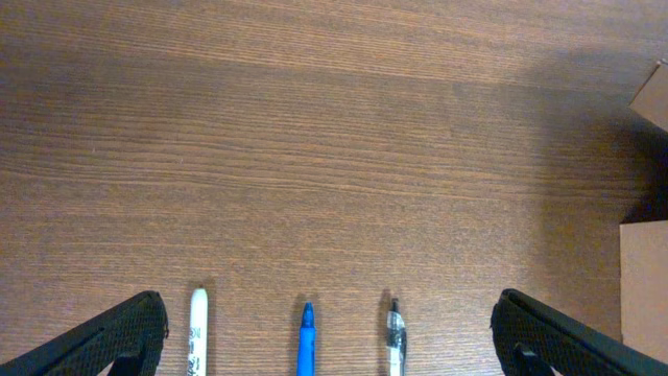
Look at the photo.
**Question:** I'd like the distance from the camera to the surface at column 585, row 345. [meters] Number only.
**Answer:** 0.063

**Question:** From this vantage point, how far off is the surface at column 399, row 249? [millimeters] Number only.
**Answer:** 261

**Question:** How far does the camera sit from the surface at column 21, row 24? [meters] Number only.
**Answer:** 0.265

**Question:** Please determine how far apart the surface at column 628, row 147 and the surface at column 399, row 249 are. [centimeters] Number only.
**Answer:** 23.5

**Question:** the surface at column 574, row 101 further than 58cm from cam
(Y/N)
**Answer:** N

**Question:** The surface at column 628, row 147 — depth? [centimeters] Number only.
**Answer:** 30.2

